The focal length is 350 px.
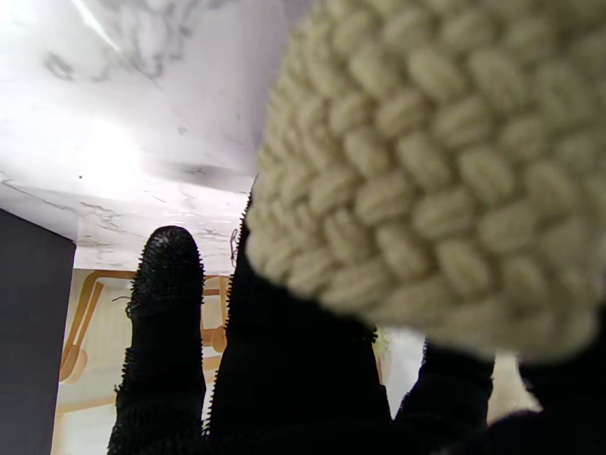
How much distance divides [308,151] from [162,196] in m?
0.107

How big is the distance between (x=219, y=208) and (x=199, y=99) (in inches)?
3.66

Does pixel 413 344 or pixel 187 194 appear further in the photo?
pixel 413 344

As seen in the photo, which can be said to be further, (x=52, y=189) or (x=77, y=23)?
(x=52, y=189)

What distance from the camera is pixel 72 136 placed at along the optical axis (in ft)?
0.325

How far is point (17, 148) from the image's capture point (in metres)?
0.106

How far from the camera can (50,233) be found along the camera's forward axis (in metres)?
0.219

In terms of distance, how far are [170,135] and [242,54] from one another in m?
0.041

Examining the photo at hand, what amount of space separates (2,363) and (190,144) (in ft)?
0.539

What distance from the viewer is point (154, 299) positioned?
11.5 centimetres

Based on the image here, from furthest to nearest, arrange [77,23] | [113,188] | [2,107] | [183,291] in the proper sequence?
[113,188] → [183,291] → [2,107] → [77,23]

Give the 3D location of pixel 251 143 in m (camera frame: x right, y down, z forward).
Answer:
(-0.015, -0.024, 0.102)

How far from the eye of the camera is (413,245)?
0.053m

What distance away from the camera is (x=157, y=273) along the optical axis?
115 mm

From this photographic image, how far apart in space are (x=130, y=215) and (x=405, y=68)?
0.556ft

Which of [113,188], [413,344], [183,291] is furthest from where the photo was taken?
[413,344]

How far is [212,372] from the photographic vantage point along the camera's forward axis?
64.4 centimetres

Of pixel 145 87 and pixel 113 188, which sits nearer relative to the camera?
pixel 145 87

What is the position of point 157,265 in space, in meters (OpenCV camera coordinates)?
(-0.047, 0.013, 0.116)

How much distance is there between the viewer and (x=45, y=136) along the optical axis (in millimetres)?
99

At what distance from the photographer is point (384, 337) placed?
119.6 cm

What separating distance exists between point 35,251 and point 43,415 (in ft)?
0.335

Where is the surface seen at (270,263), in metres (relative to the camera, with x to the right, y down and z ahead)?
(-0.007, 0.008, 0.072)
